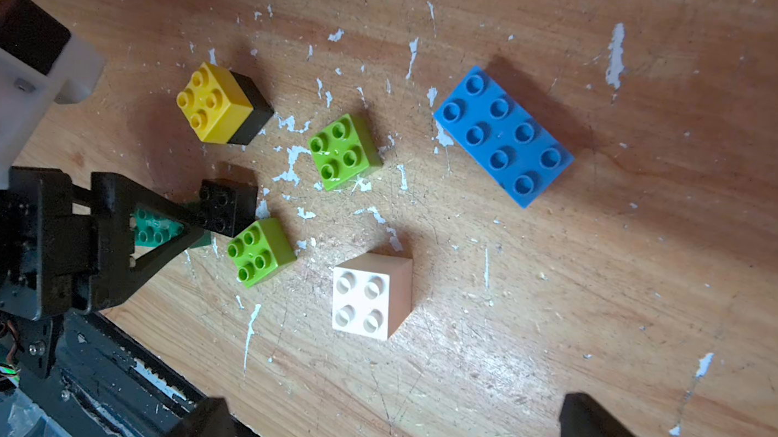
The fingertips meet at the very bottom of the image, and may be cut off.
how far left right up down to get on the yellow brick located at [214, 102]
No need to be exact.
11 centimetres left / 4 centimetres up.
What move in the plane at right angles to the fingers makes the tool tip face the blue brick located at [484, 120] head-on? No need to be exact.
4 centimetres right / 4 centimetres up.
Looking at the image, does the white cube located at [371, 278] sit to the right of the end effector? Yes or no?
No.
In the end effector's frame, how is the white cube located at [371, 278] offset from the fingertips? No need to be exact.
1 centimetre left / 3 centimetres down / 9 centimetres forward.
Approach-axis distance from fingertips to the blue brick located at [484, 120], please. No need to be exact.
Approx. 12 centimetres.
